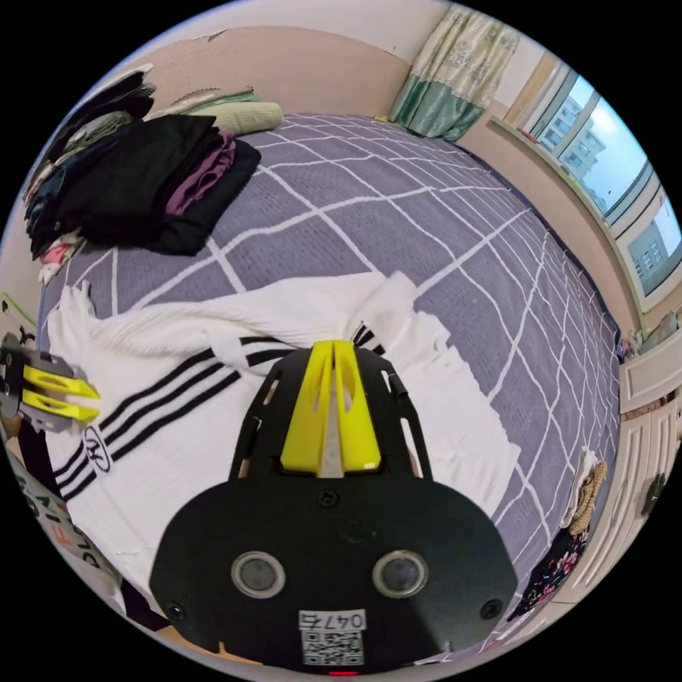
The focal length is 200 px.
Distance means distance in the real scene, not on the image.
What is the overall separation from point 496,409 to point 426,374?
15.7 cm

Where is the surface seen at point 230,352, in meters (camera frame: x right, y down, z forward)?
(-0.113, 0.006, 0.185)

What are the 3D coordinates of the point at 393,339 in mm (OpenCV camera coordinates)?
(63, -8, 232)

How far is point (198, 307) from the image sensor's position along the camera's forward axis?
0.590ft

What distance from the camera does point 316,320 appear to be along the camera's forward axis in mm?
215

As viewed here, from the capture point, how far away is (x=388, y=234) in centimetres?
30.5

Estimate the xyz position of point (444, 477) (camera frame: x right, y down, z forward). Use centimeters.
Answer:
(13.1, 16.7, 20.0)

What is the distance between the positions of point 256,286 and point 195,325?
0.086 m

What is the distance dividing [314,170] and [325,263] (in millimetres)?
293

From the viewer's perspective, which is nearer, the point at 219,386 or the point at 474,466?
the point at 219,386

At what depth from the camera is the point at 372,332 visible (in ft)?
0.757

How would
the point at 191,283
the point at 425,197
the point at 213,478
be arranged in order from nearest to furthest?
the point at 213,478 < the point at 191,283 < the point at 425,197

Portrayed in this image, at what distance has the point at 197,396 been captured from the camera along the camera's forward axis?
0.172 metres

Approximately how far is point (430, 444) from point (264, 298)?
257 millimetres

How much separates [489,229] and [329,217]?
1.641ft

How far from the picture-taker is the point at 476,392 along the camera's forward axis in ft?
0.816

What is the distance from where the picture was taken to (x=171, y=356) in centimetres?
17.6

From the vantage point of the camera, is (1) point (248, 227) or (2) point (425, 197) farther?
(2) point (425, 197)

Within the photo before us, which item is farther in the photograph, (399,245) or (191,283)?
(399,245)

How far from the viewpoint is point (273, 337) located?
0.201 metres

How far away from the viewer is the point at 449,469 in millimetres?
205

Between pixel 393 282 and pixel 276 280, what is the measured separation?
158 millimetres

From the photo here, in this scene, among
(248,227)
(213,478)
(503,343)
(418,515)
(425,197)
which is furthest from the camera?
(425,197)
